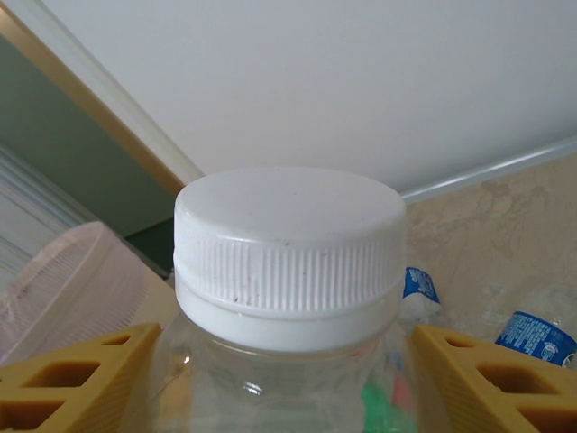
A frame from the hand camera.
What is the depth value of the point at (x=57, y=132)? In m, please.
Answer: 2.537 m
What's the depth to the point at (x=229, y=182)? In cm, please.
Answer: 8.5 cm
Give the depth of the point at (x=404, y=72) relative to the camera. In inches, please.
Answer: 21.9 in
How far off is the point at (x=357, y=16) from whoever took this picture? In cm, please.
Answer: 51.2 cm
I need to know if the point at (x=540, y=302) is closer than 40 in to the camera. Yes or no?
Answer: Yes
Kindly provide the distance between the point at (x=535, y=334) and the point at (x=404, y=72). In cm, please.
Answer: 40.7 cm
